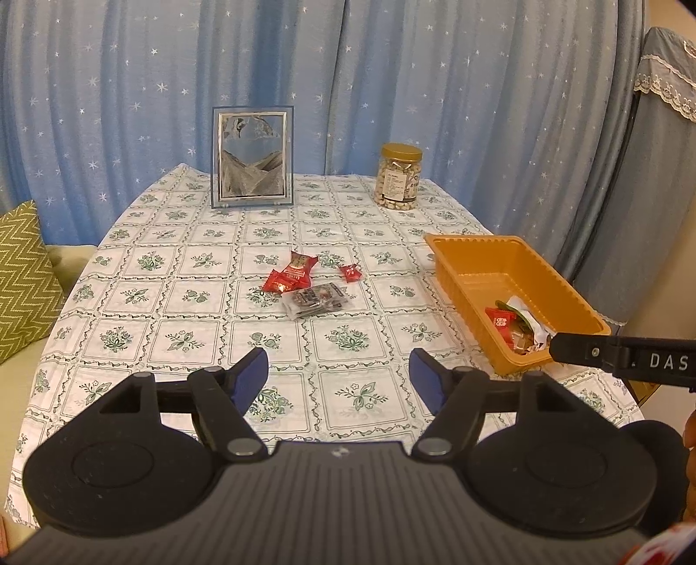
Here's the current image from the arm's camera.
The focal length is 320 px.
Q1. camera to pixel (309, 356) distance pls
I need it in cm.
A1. ~36.7 cm

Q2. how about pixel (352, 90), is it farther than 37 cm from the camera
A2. Yes

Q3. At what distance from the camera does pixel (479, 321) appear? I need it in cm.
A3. ~37.9 cm

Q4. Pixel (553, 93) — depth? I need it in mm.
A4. ~880 mm

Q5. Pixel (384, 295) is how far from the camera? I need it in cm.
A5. ~47.3 cm

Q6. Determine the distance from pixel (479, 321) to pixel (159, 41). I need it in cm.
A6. ~97.5 cm

